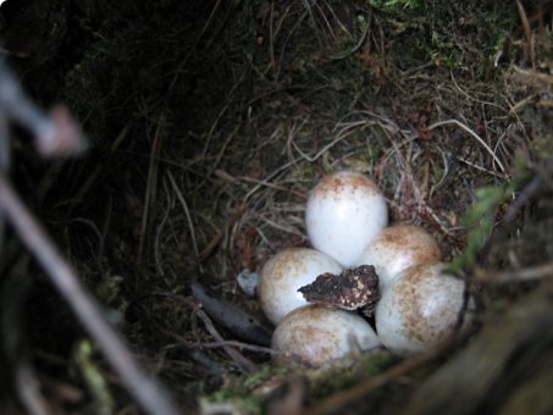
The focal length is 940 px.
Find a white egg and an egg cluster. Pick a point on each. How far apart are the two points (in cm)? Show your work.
White egg: at (321, 336), depth ≈ 15.7 cm
Egg cluster: at (348, 247), depth ≈ 17.7 cm
Offset in the image plane ≈ 1.6 cm
Depth offset = 17.7 − 15.7 = 2.0 cm
Straight-line distance = √(offset in the image plane² + depth offset²) = √(1.6² + 2.0²) = 2.6 cm
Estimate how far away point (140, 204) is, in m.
0.18
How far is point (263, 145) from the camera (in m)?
0.19
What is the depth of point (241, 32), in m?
0.18
